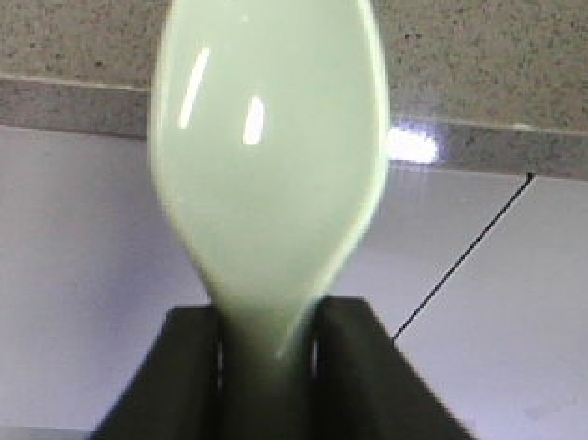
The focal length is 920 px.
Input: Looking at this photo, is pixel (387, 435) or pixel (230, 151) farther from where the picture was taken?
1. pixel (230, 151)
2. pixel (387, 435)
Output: 1.
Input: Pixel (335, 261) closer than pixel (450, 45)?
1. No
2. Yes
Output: 2.
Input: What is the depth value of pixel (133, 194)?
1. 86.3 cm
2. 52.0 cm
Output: 2.
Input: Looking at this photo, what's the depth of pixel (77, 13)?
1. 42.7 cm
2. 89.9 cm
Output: 1.
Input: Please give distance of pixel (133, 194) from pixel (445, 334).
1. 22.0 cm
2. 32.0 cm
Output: 2.
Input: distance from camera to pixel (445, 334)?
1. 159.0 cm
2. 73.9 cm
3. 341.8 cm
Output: 2.
